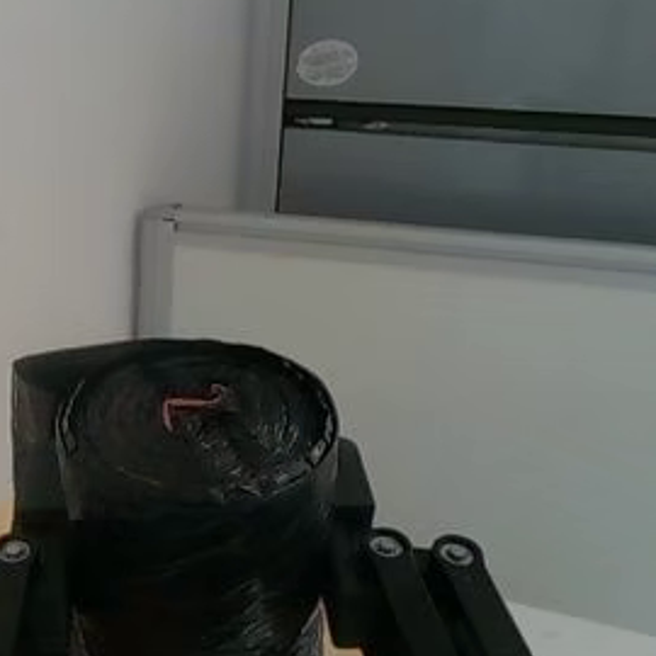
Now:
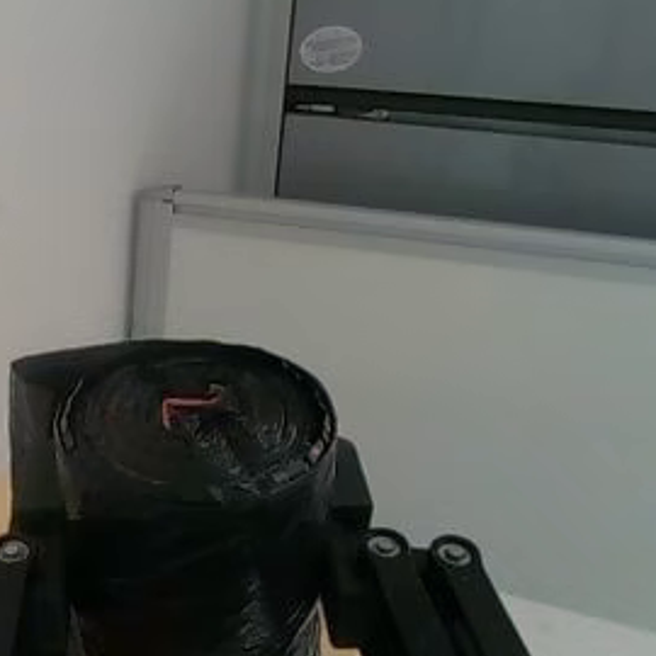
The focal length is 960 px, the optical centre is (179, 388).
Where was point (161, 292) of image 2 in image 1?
[166, 309]
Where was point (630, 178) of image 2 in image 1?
[629, 183]
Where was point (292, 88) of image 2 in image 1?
[291, 102]
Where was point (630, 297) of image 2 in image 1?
[630, 304]
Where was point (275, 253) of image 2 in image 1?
[277, 268]
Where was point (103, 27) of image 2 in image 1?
[101, 51]
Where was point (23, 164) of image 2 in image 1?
[25, 189]
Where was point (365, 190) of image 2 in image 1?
[366, 201]
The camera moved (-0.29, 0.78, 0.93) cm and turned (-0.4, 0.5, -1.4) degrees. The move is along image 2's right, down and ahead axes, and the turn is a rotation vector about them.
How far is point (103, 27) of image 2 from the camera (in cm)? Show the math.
In image 1: (101, 51)
Lens distortion: small
Without the rotation = (101, 51) rotated by (0.4, -0.5, 1.4) degrees = (101, 41)
Parallax in y = 41 - 27 = 14 px
Pixels from centre = 41 - 388 = -347 px
Depth = (focal length × move down - pixels from centre × move ahead) / parallax = (960 × 0.78 - (-347) × 0.93) / 14 = (748.8 - (-322.71)) / 14 = 1071.51 / 14 = 76.5 cm
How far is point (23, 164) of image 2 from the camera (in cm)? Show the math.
In image 1: (25, 189)
Lens distortion: small
Without the rotation = (25, 189) rotated by (0.4, -0.5, 1.4) degrees = (21, 178)
Parallax in y = 178 - 164 = 14 px
Pixels from centre = 178 - 388 = -210 px
Depth = (focal length × move down - pixels from centre × move ahead) / parallax = (960 × 0.78 - (-210) × 0.93) / 14 = (748.8 - (-195.3)) / 14 = 944.1 / 14 = 67.4 cm
